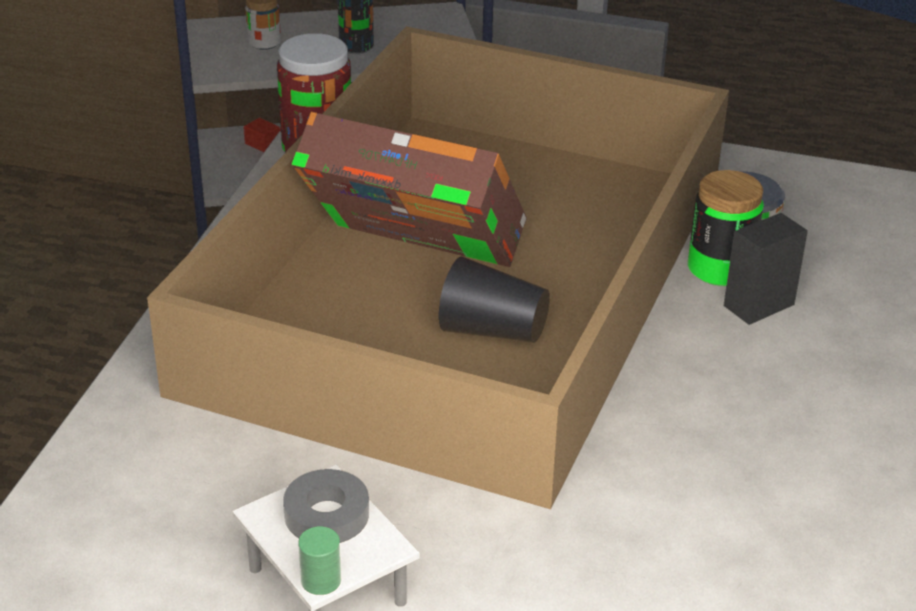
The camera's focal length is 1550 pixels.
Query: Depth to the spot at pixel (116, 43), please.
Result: 3.24 meters from the camera.
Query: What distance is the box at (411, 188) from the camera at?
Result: Maybe 1.54 meters.
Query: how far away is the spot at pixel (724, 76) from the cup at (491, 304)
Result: Roughly 2.54 meters.
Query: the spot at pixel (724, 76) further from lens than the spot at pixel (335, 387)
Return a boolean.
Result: true
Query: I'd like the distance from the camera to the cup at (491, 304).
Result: About 1.52 meters.
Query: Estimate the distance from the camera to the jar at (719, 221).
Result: I'd say 1.61 meters.
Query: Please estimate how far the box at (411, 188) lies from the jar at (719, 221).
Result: Somewhere around 0.33 meters.
